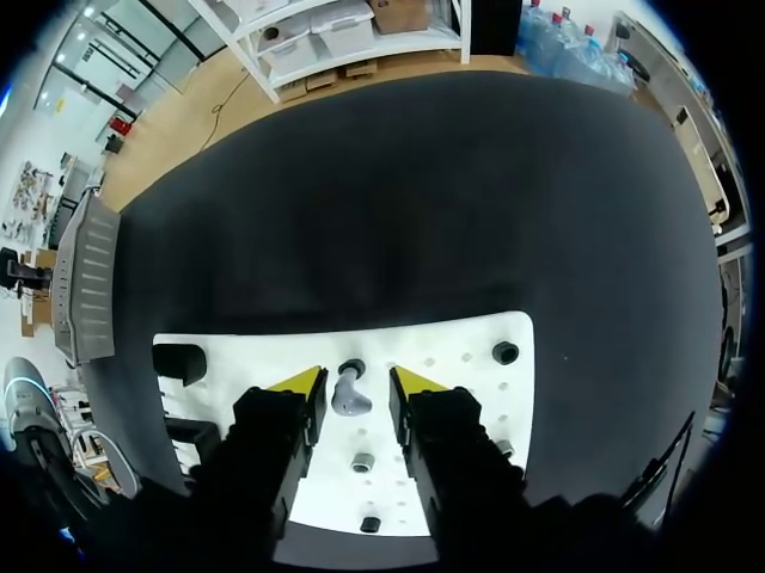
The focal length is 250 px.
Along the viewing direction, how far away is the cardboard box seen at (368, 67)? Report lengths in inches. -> 40.4
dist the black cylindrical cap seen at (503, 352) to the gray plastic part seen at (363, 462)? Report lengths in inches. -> 3.7
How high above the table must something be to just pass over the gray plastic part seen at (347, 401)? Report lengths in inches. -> 1.7
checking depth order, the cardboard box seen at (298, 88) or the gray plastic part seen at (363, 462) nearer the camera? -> gray plastic part
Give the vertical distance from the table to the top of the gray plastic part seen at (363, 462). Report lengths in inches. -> 0.7
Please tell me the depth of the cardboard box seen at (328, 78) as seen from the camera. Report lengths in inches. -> 42.8
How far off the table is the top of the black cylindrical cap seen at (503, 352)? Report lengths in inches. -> 0.7
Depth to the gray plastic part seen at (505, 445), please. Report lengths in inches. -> 4.0
